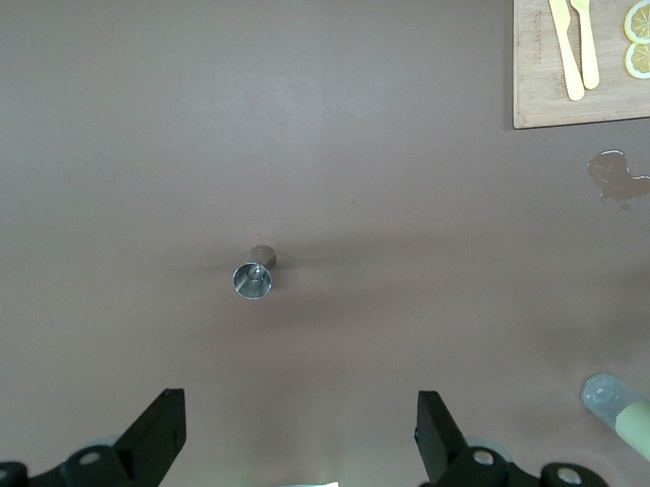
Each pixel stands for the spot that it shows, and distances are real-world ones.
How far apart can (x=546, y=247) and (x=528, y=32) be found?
0.32 meters

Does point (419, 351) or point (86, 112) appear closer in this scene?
point (86, 112)

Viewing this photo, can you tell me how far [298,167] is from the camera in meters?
0.58

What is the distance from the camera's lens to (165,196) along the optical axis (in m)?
0.58

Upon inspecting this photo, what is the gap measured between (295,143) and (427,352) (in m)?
0.40

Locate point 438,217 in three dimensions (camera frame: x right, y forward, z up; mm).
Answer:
(169, 604, 47)

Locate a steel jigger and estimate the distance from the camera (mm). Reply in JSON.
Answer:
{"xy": [255, 276], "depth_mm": 507}

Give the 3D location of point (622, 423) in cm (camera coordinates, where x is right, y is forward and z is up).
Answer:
(45.3, 60.2, -27.2)

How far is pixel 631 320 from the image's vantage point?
65.9 centimetres

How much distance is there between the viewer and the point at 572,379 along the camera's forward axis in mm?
680

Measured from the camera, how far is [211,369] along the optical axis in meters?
0.64

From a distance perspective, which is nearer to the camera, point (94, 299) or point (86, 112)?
point (86, 112)

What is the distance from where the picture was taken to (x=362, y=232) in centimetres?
60.4

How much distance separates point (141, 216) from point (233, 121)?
0.644ft

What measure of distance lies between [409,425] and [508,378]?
0.618ft

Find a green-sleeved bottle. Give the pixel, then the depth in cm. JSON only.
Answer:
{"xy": [620, 407], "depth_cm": 61.6}

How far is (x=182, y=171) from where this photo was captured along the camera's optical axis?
0.57m

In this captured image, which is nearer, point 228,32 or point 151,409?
point 151,409

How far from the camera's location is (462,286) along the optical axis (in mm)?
631
